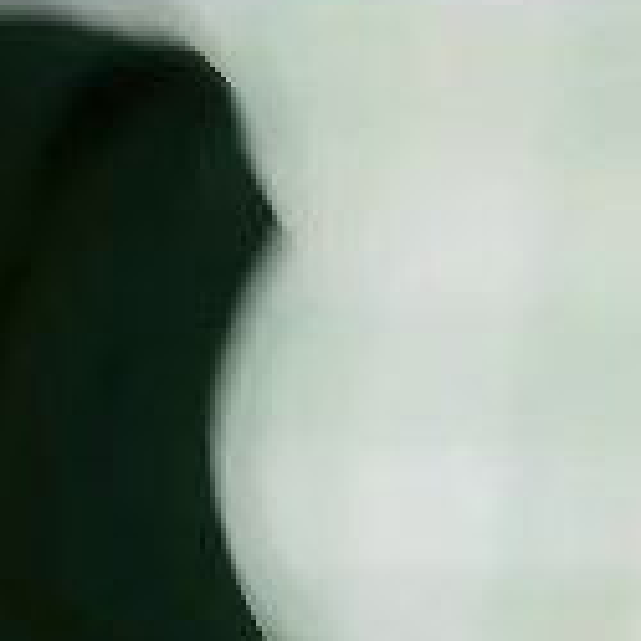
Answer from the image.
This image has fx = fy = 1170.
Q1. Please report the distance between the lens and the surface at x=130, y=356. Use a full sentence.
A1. Judging by eye, the surface at x=130, y=356 is 306 mm from the camera.

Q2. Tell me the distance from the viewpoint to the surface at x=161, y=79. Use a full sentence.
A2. The camera's distance to the surface at x=161, y=79 comes out to 300 mm.

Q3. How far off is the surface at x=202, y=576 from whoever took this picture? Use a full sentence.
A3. Measured from the camera, the surface at x=202, y=576 is 316 mm away.

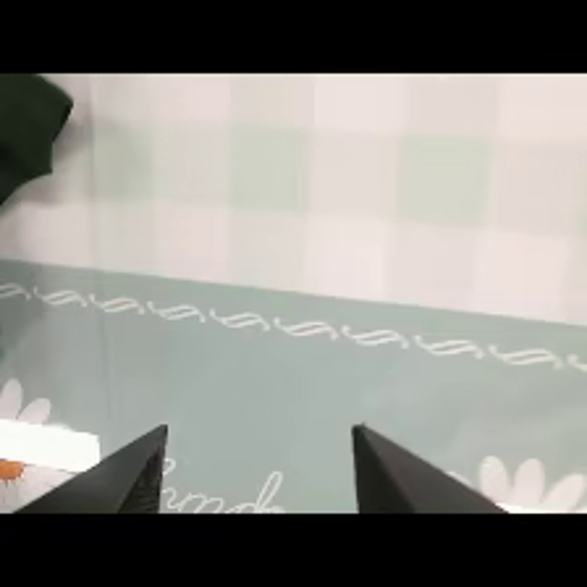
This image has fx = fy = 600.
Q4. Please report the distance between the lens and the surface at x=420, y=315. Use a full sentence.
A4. Judging by eye, the surface at x=420, y=315 is 300 mm from the camera.

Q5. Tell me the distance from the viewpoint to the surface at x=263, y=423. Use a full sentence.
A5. The camera's distance to the surface at x=263, y=423 comes out to 344 mm.

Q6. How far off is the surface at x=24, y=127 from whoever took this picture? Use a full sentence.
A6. Measured from the camera, the surface at x=24, y=127 is 312 mm away.

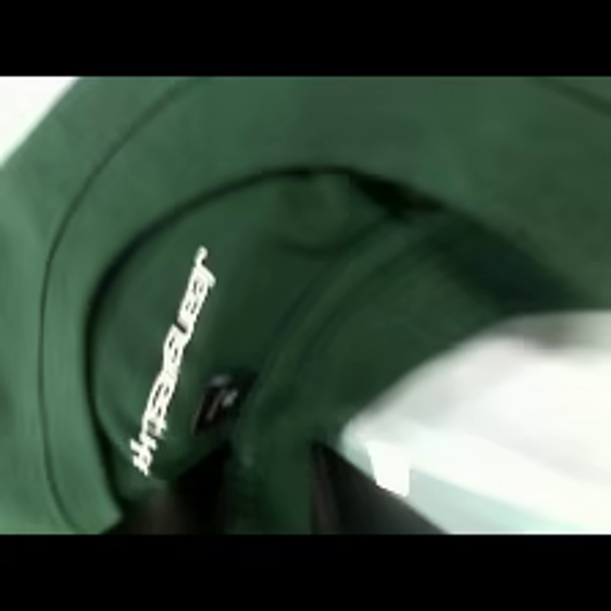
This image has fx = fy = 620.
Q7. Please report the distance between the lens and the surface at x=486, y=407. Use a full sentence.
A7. Judging by eye, the surface at x=486, y=407 is 142 mm from the camera.

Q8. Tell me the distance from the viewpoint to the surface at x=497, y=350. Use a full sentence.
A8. The camera's distance to the surface at x=497, y=350 comes out to 135 mm.

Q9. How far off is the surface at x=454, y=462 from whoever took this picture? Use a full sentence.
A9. Measured from the camera, the surface at x=454, y=462 is 152 mm away.

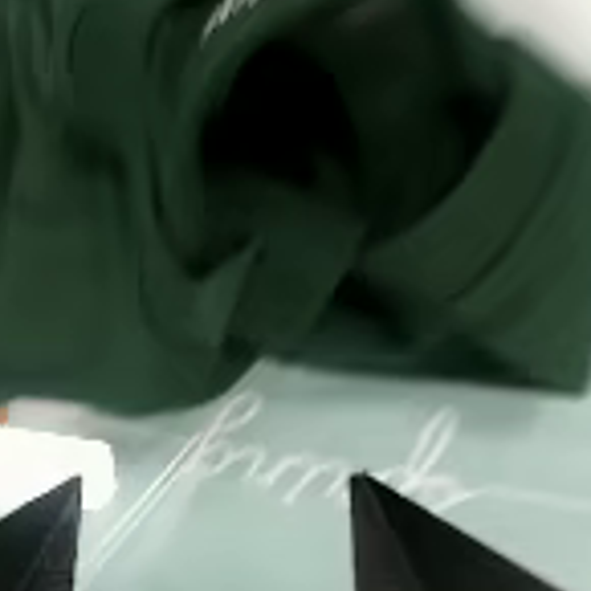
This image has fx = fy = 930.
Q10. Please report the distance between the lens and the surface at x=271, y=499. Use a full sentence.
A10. Judging by eye, the surface at x=271, y=499 is 340 mm from the camera.

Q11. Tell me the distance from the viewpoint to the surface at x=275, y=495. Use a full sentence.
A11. The camera's distance to the surface at x=275, y=495 comes out to 339 mm.

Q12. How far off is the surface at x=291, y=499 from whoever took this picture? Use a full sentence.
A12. Measured from the camera, the surface at x=291, y=499 is 337 mm away.

